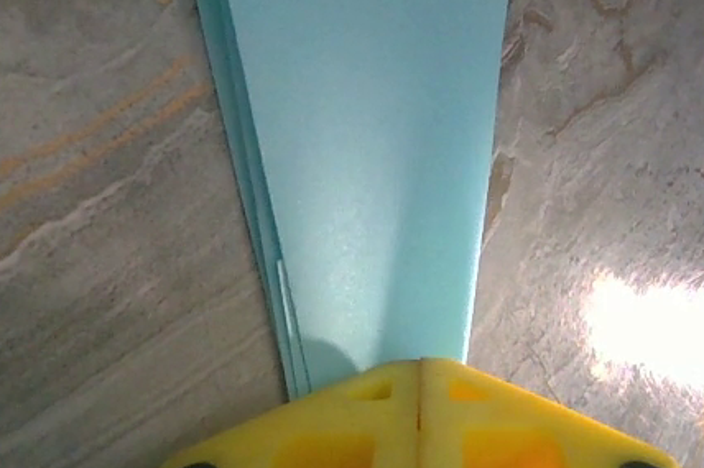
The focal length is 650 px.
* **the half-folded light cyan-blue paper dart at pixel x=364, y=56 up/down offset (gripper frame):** 1.9 in up.
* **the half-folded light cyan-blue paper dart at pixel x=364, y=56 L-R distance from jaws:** 0.3 in to the left.
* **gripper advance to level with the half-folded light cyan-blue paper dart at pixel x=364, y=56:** 0.5 in.
